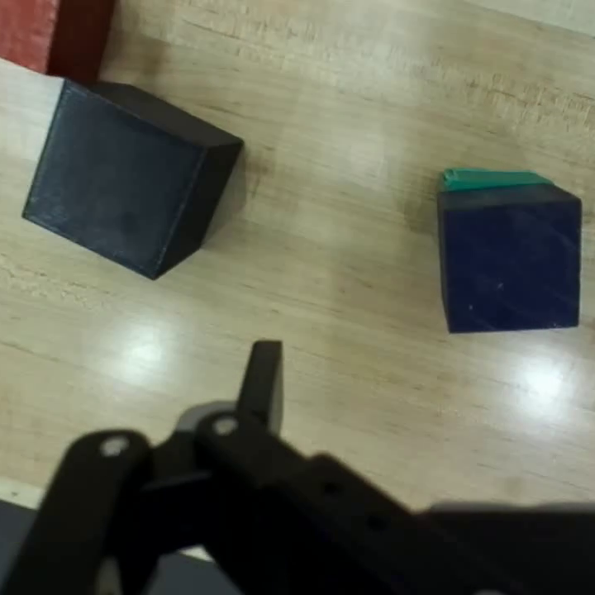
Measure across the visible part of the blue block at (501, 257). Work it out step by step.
True size ≈ 5.3 cm
Endpoints: (441, 261), (580, 254)
Size in pixels = √((580 - 441)² + (261 - 254)²) = 139 px
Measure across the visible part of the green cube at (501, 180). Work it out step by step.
True size ≈ 5.3 cm
Endpoints: (442, 180), (549, 180)
Size in pixels = 549 - 442 = 107 px
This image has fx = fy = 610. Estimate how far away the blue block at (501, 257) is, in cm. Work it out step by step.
Distance = focal length × true size / size in pixels = 610 × 5.3 / 139 = 23.3 cm
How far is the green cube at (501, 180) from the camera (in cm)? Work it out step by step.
Distance = focal length × true size / size in pixels = 610 × 5.3 / 107 = 30.2 cm
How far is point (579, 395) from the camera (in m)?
0.342
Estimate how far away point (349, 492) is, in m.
0.089
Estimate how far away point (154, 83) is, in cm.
31.3
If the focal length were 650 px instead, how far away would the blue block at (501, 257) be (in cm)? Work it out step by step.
Distance = focal length × true size / size in pixels = 650 × 5.3 / 139 = 24.8 cm
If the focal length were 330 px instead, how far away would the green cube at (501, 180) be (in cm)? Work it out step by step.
Distance = focal length × true size / size in pixels = 330 × 5.3 / 107 = 16.3 cm
